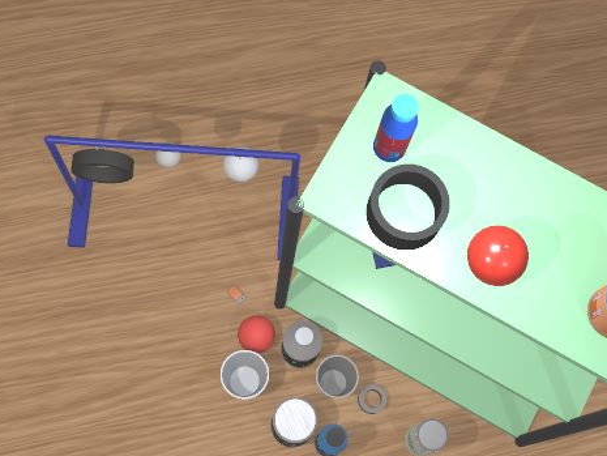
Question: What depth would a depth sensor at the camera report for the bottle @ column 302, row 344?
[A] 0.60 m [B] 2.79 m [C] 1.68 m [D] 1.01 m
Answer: C

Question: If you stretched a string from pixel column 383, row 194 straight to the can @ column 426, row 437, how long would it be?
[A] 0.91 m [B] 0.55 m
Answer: B

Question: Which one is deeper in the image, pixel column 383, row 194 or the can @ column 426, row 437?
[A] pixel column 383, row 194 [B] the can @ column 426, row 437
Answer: B

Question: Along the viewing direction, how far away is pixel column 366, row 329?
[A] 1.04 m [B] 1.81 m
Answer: B

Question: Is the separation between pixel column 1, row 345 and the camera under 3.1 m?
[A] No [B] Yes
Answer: B

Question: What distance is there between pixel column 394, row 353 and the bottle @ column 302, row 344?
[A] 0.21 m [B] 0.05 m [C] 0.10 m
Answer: A

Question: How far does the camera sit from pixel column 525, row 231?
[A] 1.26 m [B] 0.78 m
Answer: A

